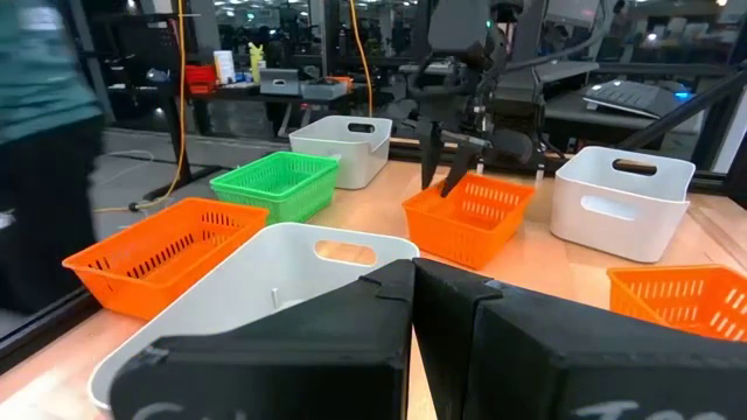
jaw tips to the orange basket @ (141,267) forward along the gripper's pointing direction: 24.9cm
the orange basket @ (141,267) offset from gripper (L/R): left 25.5cm
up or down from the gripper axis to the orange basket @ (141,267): down
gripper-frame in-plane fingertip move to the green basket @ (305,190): left 10.6cm, then down 8.8cm
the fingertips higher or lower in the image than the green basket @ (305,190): lower
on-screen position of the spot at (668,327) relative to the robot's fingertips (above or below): below
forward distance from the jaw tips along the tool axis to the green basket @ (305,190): 38.1cm
